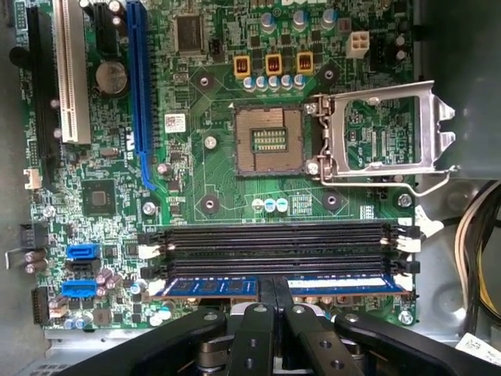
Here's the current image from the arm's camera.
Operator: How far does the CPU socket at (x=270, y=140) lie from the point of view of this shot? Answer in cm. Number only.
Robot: 18.8
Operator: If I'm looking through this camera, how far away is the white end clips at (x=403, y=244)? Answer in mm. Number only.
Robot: 173
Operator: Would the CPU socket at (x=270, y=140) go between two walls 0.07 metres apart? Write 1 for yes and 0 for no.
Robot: 1
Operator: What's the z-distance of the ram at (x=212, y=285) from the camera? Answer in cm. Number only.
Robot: 18.2
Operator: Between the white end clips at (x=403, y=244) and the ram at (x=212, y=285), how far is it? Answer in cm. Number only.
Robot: 11.2
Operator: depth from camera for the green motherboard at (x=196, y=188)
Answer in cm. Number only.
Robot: 19.4
